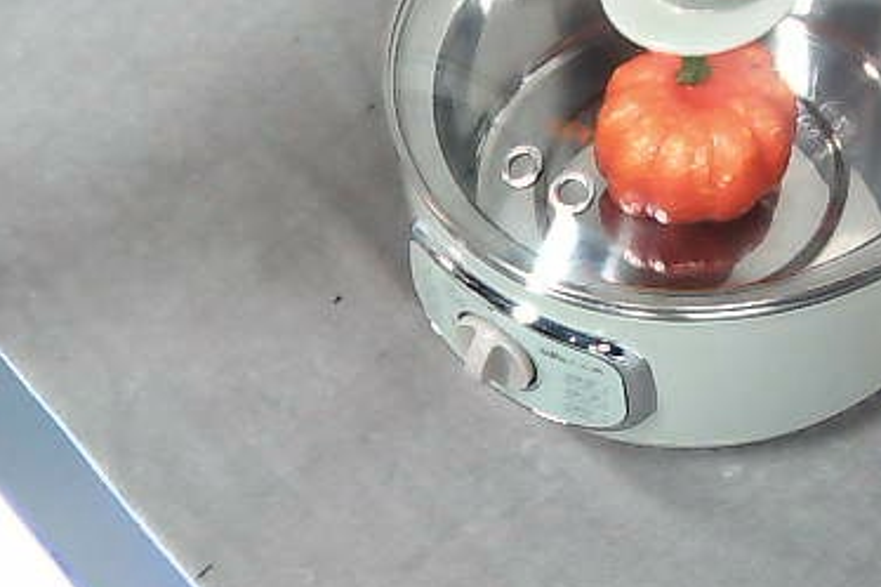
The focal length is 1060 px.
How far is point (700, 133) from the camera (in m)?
0.43
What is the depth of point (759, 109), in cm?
42.5
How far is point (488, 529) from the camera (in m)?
0.49
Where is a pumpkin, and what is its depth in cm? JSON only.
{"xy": [696, 130], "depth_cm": 42.8}
